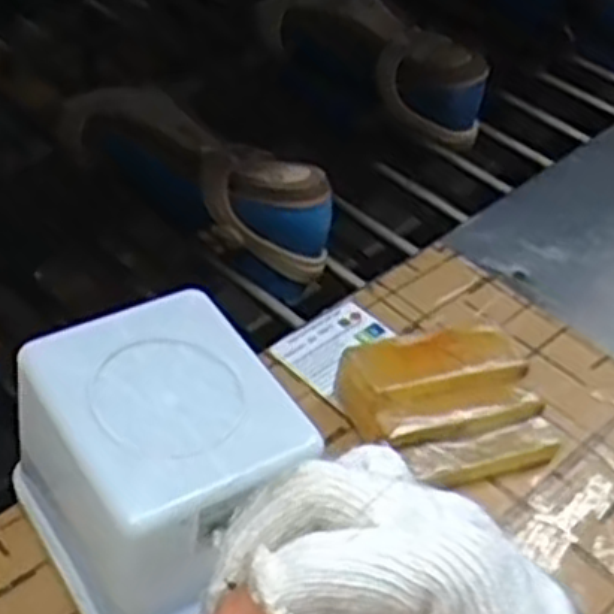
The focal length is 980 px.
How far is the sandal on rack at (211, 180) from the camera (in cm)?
72.4
